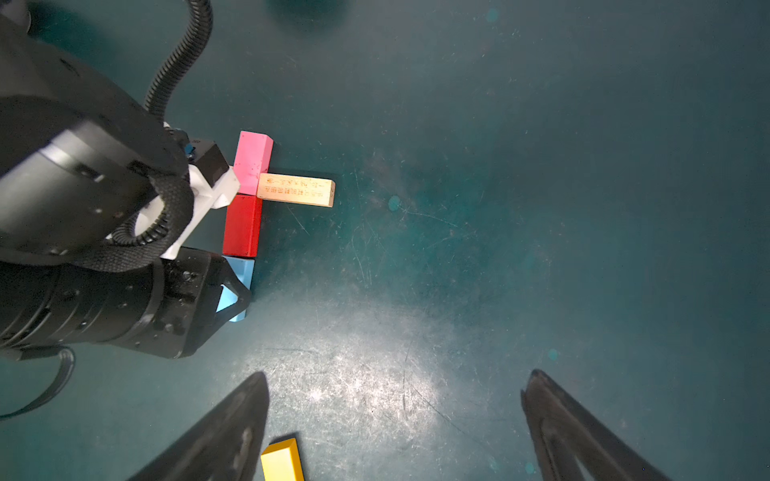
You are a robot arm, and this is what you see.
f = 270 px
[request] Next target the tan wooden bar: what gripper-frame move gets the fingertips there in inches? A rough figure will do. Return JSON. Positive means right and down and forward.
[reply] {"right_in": -4, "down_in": 0, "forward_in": 8}
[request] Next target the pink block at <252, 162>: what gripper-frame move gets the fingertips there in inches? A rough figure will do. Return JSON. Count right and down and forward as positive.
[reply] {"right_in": -6, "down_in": -1, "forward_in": 9}
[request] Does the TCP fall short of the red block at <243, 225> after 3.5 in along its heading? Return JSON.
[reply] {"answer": true}
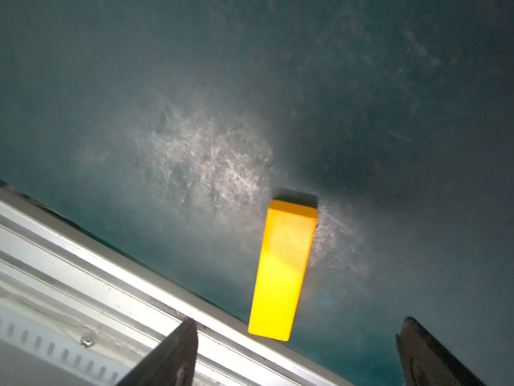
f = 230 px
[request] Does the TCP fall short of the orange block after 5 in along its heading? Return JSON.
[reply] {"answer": false}
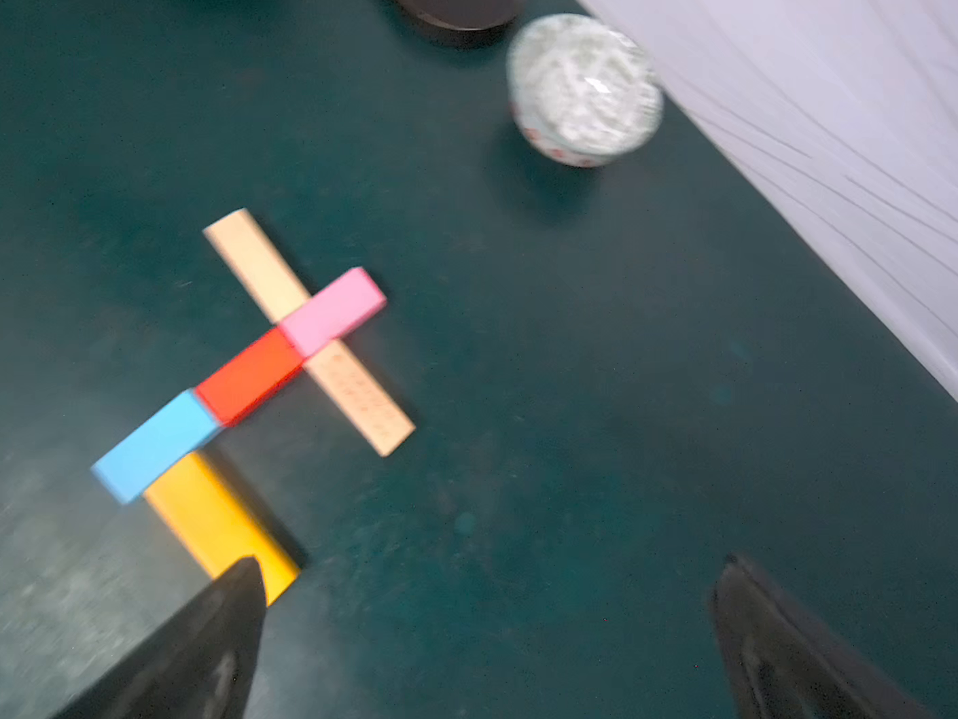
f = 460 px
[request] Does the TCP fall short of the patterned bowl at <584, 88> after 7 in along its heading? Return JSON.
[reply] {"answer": true}
